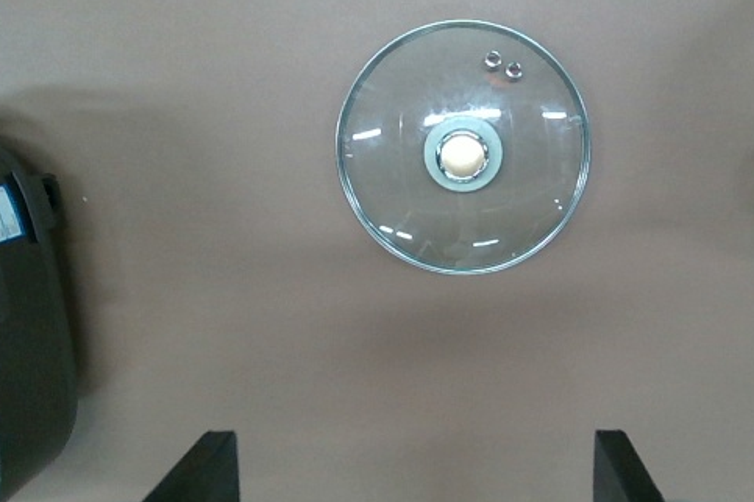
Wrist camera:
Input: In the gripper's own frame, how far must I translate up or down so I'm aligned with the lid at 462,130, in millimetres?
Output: 105 up
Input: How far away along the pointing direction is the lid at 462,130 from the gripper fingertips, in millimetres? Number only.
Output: 383
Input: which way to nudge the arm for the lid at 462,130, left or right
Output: right
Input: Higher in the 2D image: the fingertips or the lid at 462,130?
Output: the lid at 462,130
